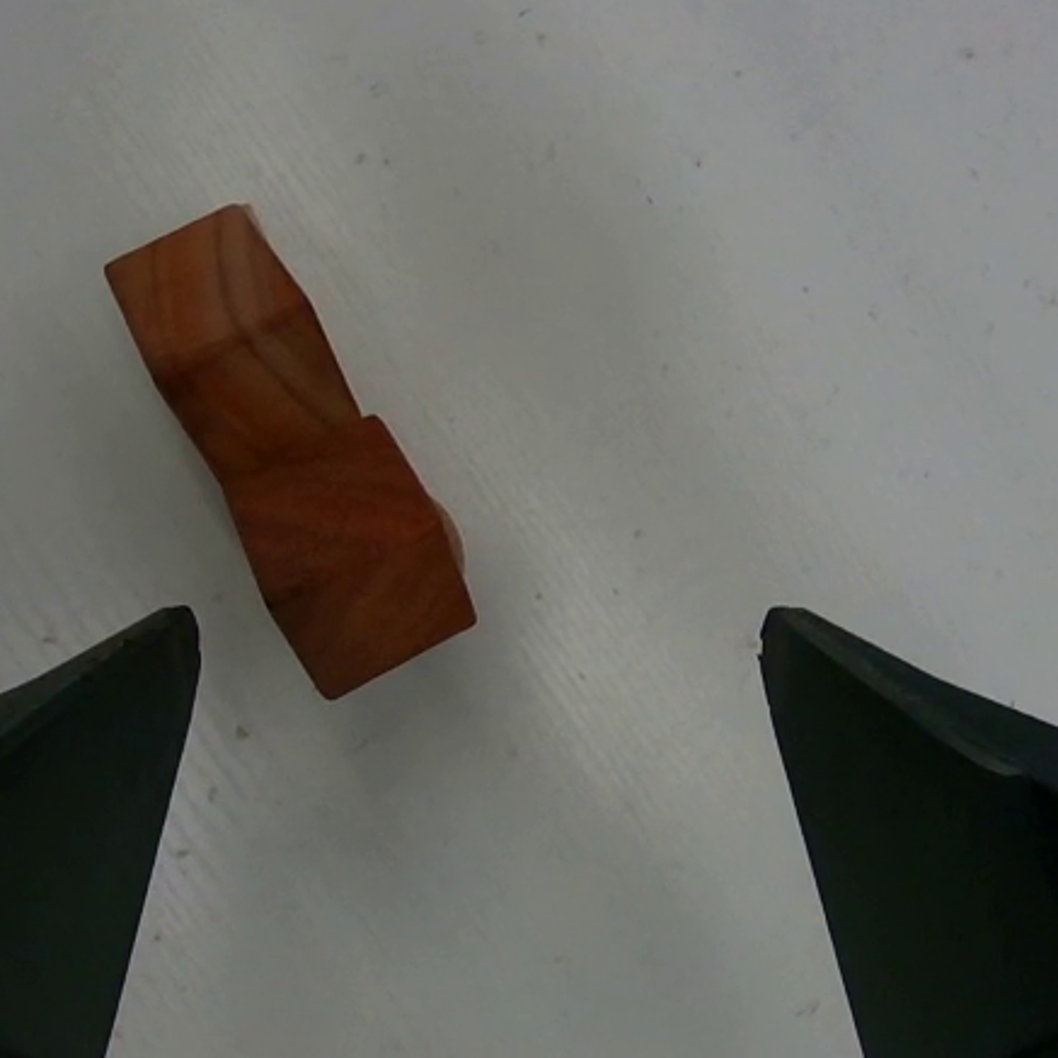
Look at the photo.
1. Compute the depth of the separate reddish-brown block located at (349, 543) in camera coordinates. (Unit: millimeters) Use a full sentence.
From the viewpoint of this photo, the separate reddish-brown block located at (349, 543) is 150 mm away.
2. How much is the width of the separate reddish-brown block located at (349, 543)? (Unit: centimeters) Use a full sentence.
The width of the separate reddish-brown block located at (349, 543) is 3.0 cm.
